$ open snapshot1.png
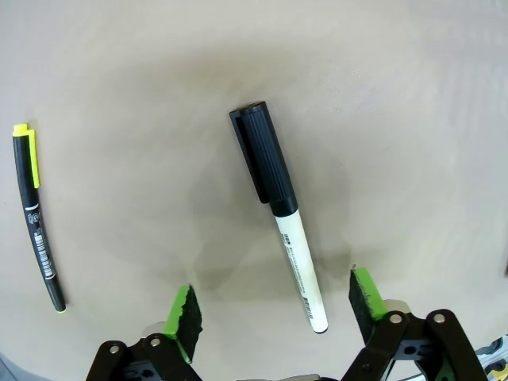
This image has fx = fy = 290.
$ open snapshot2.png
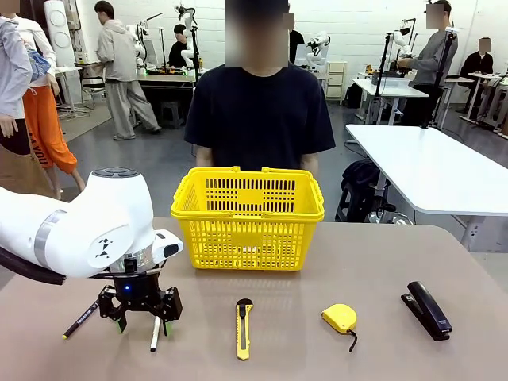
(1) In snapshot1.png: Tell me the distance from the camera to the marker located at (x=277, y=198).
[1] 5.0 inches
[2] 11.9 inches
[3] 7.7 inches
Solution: 1
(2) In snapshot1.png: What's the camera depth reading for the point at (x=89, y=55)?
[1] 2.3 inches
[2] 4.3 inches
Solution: 2
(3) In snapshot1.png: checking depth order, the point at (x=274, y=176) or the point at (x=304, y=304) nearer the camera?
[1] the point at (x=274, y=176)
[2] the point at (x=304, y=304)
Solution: 1
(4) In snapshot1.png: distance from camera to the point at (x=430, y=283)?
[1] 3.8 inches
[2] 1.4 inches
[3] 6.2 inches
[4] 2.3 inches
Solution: 3
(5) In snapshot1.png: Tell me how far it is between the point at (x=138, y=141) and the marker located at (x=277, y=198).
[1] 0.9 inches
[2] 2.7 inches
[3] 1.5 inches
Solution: 2
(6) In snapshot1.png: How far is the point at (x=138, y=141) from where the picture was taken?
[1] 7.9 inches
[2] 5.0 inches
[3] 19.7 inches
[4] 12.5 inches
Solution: 2
